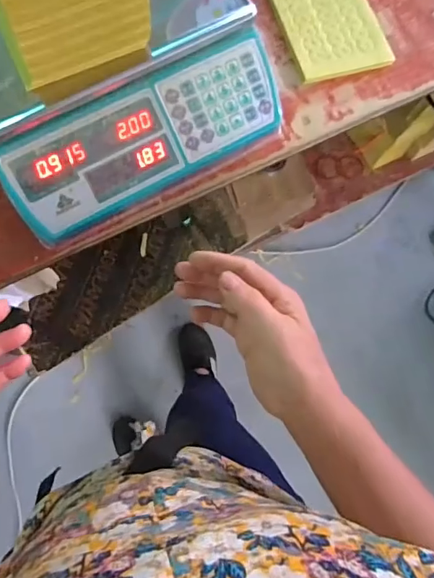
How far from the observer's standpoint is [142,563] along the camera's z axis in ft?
0.783

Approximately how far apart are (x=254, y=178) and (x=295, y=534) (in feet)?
2.481

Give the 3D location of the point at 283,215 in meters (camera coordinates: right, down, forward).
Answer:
(0.152, -0.177, 1.063)

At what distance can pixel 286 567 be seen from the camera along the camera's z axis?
0.229m

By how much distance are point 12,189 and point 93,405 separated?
3.199ft

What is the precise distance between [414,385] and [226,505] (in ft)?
3.922

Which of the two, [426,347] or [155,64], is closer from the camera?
[155,64]

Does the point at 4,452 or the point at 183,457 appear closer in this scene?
the point at 183,457

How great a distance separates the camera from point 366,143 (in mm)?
1090

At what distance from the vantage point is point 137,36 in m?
0.376

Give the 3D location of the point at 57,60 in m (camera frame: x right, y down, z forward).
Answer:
(-0.136, -0.196, 0.356)

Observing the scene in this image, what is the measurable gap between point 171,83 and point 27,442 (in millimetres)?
1078

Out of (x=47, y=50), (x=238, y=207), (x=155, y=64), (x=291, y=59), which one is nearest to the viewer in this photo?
(x=47, y=50)

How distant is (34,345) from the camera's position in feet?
3.112

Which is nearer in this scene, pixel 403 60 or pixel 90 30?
pixel 90 30

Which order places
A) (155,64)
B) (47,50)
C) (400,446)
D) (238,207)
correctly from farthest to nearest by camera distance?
(400,446)
(238,207)
(155,64)
(47,50)

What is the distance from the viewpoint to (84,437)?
1.260m

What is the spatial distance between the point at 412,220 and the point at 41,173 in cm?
132.2

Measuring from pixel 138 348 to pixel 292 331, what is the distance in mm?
1013

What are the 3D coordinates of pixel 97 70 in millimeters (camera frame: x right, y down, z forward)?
(-113, -207, 396)

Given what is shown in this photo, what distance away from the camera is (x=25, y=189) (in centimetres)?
40.7

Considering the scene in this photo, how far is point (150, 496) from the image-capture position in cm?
33.0

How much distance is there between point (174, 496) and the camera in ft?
1.082
